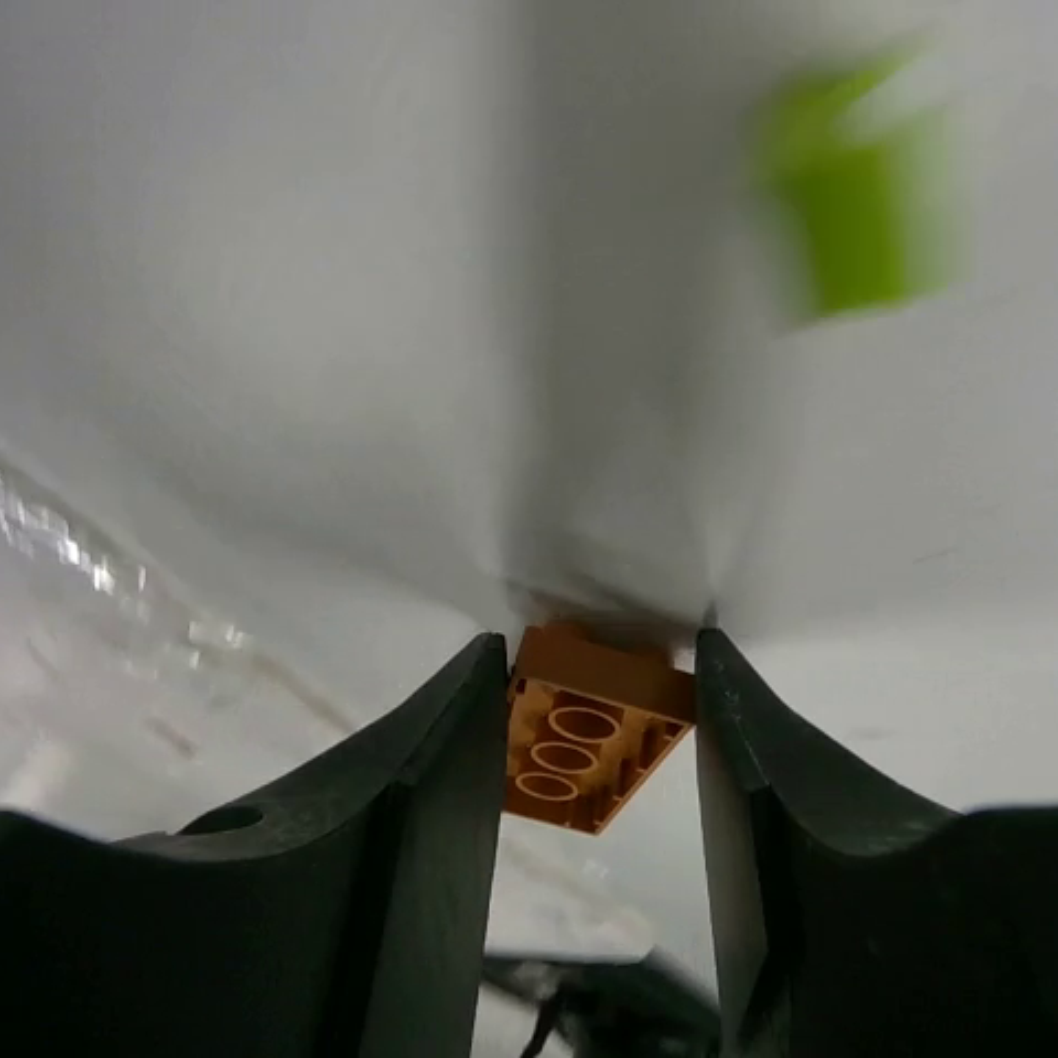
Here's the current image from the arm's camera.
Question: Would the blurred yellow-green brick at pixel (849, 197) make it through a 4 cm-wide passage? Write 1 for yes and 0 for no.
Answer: 1

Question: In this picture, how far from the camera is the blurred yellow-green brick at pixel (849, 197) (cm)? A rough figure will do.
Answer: Depth: 8 cm.

